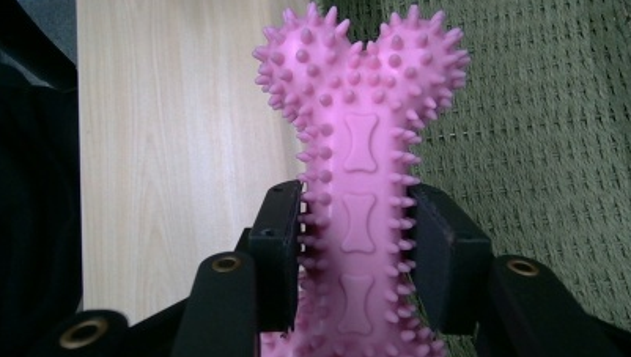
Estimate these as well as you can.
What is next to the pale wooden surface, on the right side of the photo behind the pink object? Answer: Green woven fabric
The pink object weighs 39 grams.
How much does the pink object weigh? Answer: The pink object weighs 39 grams.
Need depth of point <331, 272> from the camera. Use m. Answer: It's 0.07 m away.
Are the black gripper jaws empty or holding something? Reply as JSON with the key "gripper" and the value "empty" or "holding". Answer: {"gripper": "holding"}
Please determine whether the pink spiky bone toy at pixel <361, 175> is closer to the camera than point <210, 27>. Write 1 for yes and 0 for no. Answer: 1
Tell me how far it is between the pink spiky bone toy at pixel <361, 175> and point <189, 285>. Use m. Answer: 0.26 m
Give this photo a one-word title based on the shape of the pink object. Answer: Bone
